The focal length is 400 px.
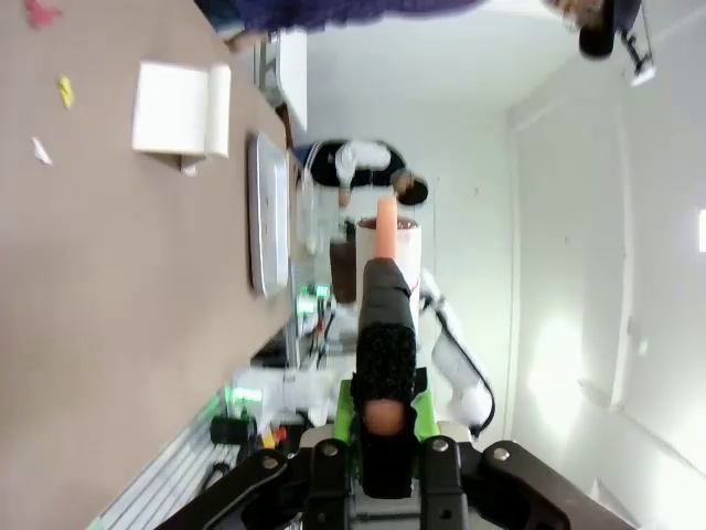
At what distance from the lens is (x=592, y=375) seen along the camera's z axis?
231.9 cm

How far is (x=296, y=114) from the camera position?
4.856 ft

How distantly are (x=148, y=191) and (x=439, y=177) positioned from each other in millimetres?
3776

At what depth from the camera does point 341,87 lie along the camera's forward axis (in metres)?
3.52

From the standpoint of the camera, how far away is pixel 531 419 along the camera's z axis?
3.33 metres

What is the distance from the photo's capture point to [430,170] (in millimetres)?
3928

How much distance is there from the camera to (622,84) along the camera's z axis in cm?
177.8

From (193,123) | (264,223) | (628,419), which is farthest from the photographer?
(628,419)

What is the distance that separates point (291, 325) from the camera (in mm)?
2158

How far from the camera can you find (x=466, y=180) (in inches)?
152.31

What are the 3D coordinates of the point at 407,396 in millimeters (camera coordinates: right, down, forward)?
(16, 37, 114)

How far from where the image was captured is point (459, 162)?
386.6cm

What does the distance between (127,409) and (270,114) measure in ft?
2.89

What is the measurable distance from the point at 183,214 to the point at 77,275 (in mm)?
237

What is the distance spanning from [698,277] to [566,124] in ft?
5.47

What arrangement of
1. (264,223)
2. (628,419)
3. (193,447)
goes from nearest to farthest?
(193,447)
(264,223)
(628,419)

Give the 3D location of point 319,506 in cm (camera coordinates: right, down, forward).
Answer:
(-0.8, 5.4, 8.2)

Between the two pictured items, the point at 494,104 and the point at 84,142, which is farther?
the point at 494,104

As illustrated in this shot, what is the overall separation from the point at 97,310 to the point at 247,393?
0.78 m

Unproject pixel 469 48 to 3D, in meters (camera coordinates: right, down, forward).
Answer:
(0.855, -1.644, 2.556)

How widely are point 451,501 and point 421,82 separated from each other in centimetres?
365.7

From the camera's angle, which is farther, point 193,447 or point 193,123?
point 193,447

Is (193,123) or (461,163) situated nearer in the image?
(193,123)
